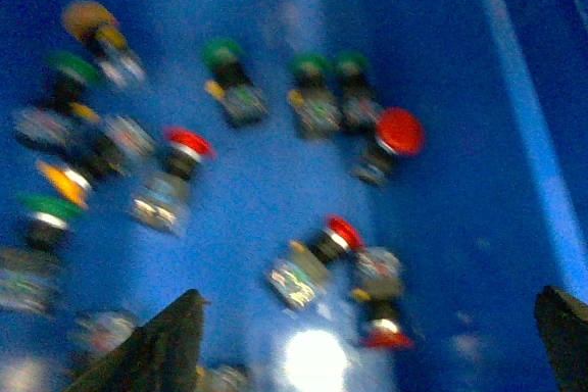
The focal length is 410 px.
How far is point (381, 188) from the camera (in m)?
0.368
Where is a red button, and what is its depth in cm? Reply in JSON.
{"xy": [400, 130], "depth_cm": 32.2}
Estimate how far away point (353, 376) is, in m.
0.322
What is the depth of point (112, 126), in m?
0.316
